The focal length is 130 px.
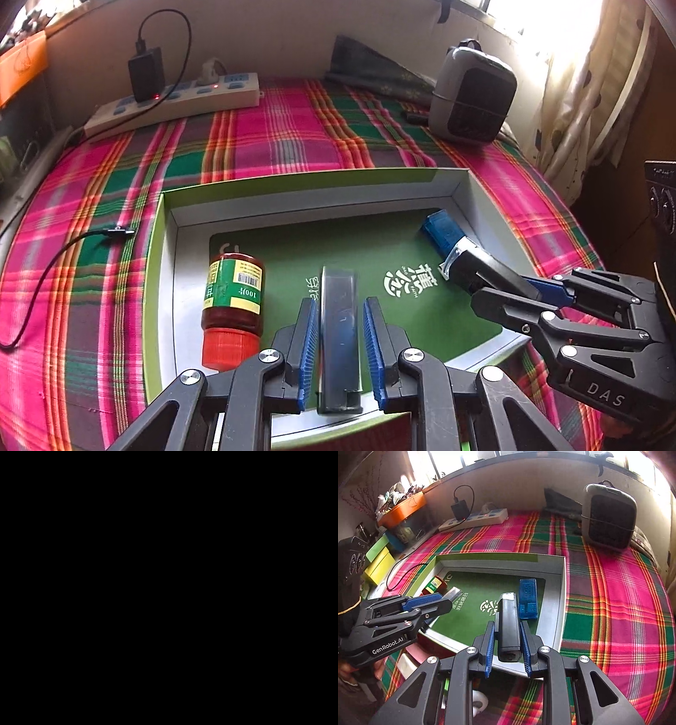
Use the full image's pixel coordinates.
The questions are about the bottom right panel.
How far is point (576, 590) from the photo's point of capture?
0.164 metres

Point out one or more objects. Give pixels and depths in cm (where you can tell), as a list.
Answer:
- red-capped bottle (433,584): 18.4 cm
- blue USB gadget (528,602): 14.9 cm
- grey heater (608,518)
- shallow green box lid (561,586)

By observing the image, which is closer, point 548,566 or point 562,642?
point 562,642

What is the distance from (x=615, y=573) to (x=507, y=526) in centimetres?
28.4

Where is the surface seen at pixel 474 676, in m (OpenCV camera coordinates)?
(-0.019, 0.050, 0.064)

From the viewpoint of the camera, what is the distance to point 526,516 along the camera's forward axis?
0.343 meters

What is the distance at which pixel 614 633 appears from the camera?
0.115 meters

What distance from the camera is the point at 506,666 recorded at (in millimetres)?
125

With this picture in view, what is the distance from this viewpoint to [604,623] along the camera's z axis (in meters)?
0.125

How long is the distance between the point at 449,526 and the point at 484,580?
12.63 inches

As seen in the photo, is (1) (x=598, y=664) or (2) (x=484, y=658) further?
(1) (x=598, y=664)

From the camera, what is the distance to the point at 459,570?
0.236 m

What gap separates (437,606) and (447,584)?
93 millimetres

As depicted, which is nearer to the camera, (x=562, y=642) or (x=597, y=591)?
(x=562, y=642)

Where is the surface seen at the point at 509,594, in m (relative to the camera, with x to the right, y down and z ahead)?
(0.004, 0.002, 0.131)

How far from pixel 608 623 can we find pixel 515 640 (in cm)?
12.7

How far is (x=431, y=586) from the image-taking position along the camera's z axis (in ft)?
0.596

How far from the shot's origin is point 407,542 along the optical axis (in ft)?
1.440
